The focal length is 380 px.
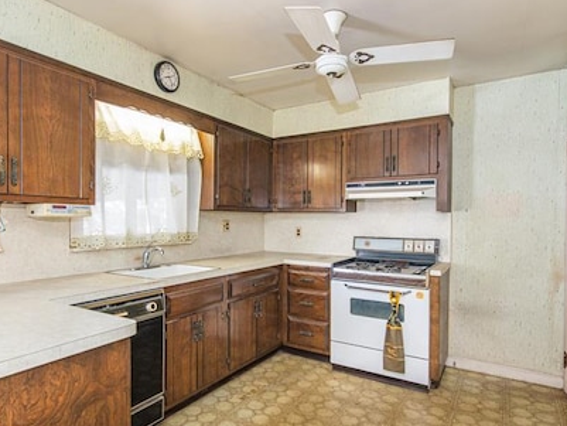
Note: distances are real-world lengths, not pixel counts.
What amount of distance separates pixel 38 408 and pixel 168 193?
218 centimetres

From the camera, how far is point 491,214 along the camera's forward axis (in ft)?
11.4

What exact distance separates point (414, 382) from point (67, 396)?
2620 millimetres

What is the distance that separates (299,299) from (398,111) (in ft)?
6.52

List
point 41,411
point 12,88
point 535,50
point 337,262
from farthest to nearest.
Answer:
1. point 337,262
2. point 535,50
3. point 12,88
4. point 41,411

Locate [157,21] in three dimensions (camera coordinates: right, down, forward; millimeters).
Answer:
(-812, -1216, 2471)

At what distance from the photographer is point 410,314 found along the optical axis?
3.03 metres

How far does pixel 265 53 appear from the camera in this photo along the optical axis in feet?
9.63

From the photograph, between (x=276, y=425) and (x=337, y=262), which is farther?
(x=337, y=262)

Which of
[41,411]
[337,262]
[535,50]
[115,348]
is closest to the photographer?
[41,411]

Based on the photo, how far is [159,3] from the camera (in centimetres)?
227

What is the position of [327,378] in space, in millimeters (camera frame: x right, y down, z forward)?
(359, 1389, 3166)

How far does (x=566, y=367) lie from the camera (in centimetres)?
306

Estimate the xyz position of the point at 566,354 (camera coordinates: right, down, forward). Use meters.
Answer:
(2.20, 1.11, 3.06)

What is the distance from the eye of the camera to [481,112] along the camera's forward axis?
356 cm

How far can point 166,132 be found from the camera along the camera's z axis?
3053 mm

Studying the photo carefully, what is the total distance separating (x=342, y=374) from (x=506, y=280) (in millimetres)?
1639

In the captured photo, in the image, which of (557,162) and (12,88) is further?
(557,162)

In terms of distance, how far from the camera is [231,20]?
2.47 meters

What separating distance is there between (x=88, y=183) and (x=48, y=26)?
0.93 meters

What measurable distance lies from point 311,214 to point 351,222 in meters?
0.48

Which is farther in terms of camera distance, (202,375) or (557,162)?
(557,162)

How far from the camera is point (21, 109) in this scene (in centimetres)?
199
